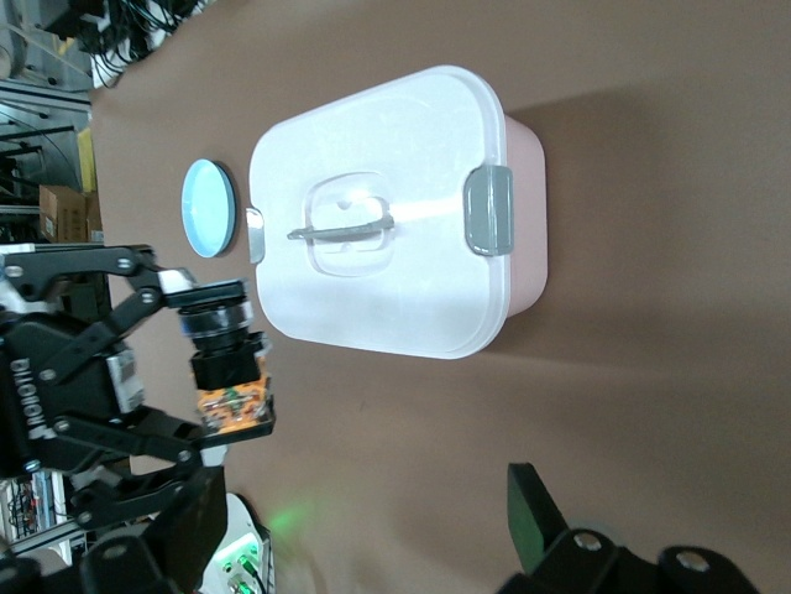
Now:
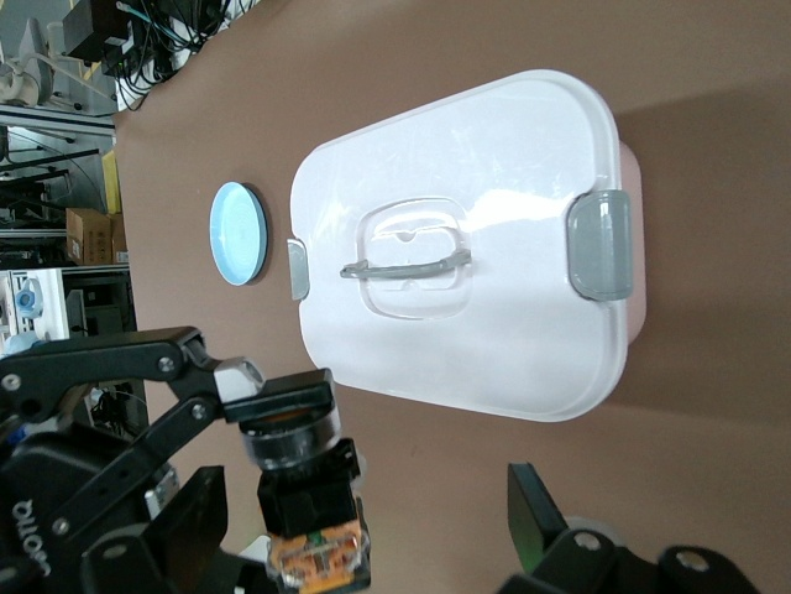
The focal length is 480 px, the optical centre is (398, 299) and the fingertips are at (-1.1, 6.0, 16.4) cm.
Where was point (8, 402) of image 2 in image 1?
[10, 285]
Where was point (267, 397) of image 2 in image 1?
[198, 291]
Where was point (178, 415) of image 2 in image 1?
[133, 301]
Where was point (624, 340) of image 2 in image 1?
[508, 289]
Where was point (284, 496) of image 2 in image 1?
[208, 358]
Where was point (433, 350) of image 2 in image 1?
[363, 302]
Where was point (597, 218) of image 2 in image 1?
[485, 188]
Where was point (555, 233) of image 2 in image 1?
[455, 200]
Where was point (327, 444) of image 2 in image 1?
[239, 324]
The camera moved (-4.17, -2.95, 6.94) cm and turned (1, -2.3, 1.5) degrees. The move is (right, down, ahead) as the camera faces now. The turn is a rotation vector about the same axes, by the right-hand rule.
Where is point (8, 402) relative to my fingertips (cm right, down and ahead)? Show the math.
Same point in image 1: (10, 285)
Lens distortion: small
Corrected for the turn = (10, 285) rotated by (-1, 2.3, -1.5) degrees = (41, 303)
Shift in y = 303 - 402 = -99 px
Pixels from centre = 303 - 299 = 4 px
Depth = (focal length * move down - pixels from centre * move ahead) / shift = (480 * (-2.95) - 4 * 6.94) / (-99) = (-1416 - 27.76) / (-99) = -1443.76 / (-99) = 14.6 cm
Right of the camera ~ -12.0 cm
Down from the camera ~ 3.2 cm
Offset = (right, down, depth) - fingertips = (-12.0, 3.2, 14.6) - (-1.1, 6.0, 16.4) = (-10.9, -2.8, -1.8) cm
Would the fingertips close on that exact spot? no
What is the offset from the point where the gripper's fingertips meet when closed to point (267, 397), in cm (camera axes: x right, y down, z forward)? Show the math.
Same point in image 1: (198, 291)
Lens distortion: small
Corrected for the turn = (198, 291) rotated by (-1, 2.3, -1.5) degrees = (220, 304)
Shift in y = 304 - 397 = -93 px
Pixels from centre = 304 - 299 = 5 px
Depth = (focal length * move down - pixels from centre * move ahead) / shift = (480 * (-2.95) - 5 * 6.94) / (-93) = (-1416 - 34.7) / (-93) = -1450.7 / (-93) = 15.6 cm
Right of the camera = (x - centre x) * depth / focal length = (267 - 398) * 15.6 / 480 = -4.3 cm
Down from the camera = (y - centre y) * depth / focal length = (397 - 299) * 15.6 / 480 = 3.2 cm
Offset = (right, down, depth) - fingertips = (-4.3, 3.2, 15.6) - (-1.1, 6.0, 16.4) = (-3.2, -2.8, -0.8) cm
Would the fingertips close on that exact spot? no
